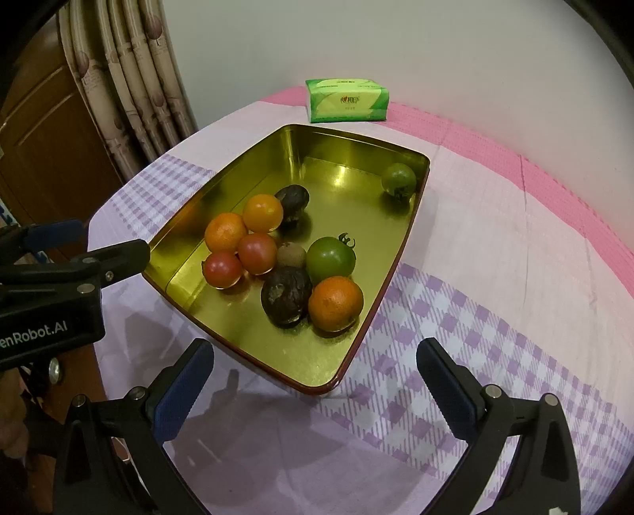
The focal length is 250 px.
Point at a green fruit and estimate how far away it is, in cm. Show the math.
Location: (329, 256)
Edges: (306, 264), (354, 252)
Size in the image = √((354 − 306)² + (264 − 252)²) = 49 px
Actual size ≈ 3.5 cm
Distance = focal length × actual size / size in the image = 250 × 3.5 / 49 = 17.9 cm
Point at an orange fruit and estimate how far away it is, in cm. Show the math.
Location: (335, 303)
Edges: (308, 304), (363, 304)
Size in the image = 363 − 308 = 55 px
Actual size ≈ 3.5 cm
Distance = focal length × actual size / size in the image = 250 × 3.5 / 55 = 15.9 cm
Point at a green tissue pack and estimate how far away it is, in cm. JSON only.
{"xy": [333, 99], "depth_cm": 32.3}
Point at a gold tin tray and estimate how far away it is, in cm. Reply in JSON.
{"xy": [340, 167], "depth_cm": 27.4}
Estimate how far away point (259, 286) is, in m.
0.193
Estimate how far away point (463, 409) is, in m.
0.060
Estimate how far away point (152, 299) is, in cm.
19.0
